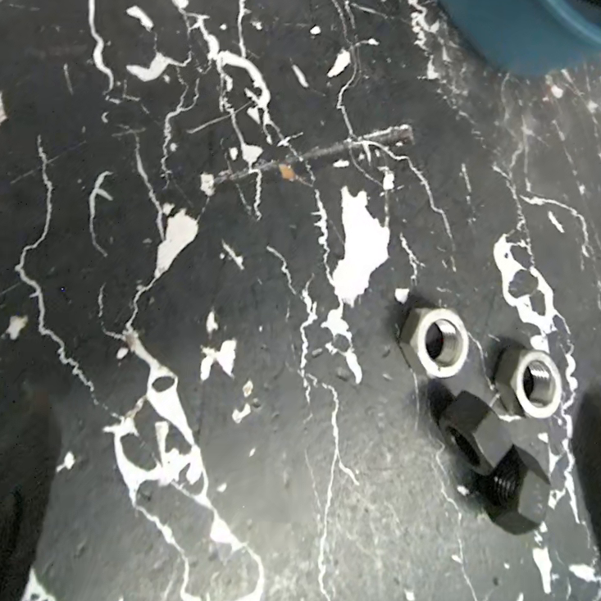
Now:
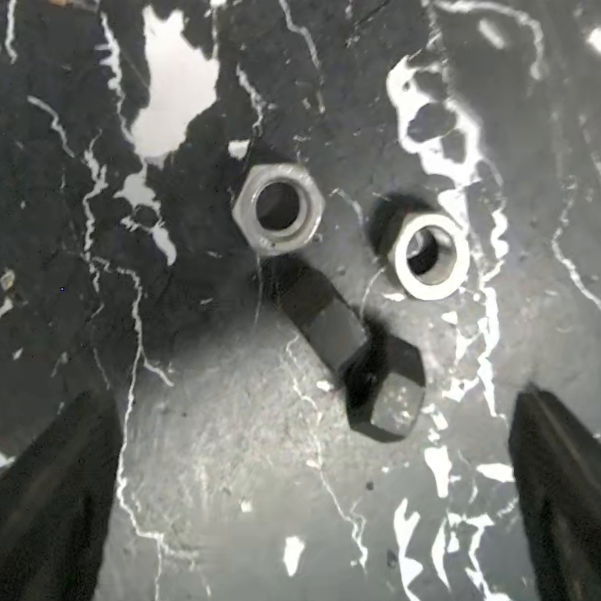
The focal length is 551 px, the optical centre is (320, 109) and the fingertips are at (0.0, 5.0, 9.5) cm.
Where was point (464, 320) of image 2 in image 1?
[553, 440]
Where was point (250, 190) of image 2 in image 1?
[422, 328]
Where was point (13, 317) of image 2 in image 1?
[250, 420]
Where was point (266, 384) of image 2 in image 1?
[422, 487]
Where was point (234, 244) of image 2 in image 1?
[400, 369]
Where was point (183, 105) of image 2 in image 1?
[366, 259]
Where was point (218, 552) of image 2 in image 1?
out of view
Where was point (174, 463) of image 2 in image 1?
[359, 554]
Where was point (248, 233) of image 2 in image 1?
[423, 361]
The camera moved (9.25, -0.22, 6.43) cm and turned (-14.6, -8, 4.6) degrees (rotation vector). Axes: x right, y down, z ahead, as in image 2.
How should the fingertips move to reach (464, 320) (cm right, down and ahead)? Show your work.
Same point in image 1: (553, 440)
Lens distortion: small
With the camera's turn undone = (553, 440) rotated by (14.6, 8, -4.6) degrees = (638, 266)
Parallax in x = 638 − 464 = 174 px
Pixels from centre = 638 − 320 = 318 px
Depth = (focal length × move right − pixels from centre × move ahead) ÷ parallax = (551 × 9.25 − 318 × 6.43) ÷ 174 = (5096.75 − 2044.74) ÷ 174 = 3052.01 ÷ 174 = 17.5 cm
Right of the camera ≈ 4.6 cm
Down from the camera ≈ 6.3 cm
Offset = (right, down, depth) − fingertips = (4.6, 6.3, 17.5) − (0.0, 5.0, 9.5) = (4.6, 1.3, 8.0) cm
Between the fingers? no
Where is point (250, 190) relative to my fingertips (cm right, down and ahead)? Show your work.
Same point in image 1: (422, 328)
Lens distortion: small
With the camera's turn undone = (422, 328) rotated by (14.6, 8, -4.6) degrees = (507, 171)
Parallax in x = 507 − 250 = 257 px
Pixels from centre = 507 − 320 = 187 px
Depth = (focal length × move right − pixels from centre × move ahead) ÷ parallax = (551 × 9.25 − 187 × 6.43) ÷ 257 = (5096.75 − 1202.41) ÷ 257 = 3894.34 ÷ 257 = 15.2 cm
Right of the camera = (x − centre x) × depth ÷ focal length = (250 − 320) × 15.2 ÷ 551 = -1.9 cm
Down from the camera = (y − centre y) × depth ÷ focal length = (190 − 109) × 15.2 ÷ 551 = 2.2 cm
Offset = (right, down, depth) − fingertips = (-1.9, 2.2, 15.2) − (0.0, 5.0, 9.5) = (-1.9, -2.8, 5.7) cm
Between the fingers? no
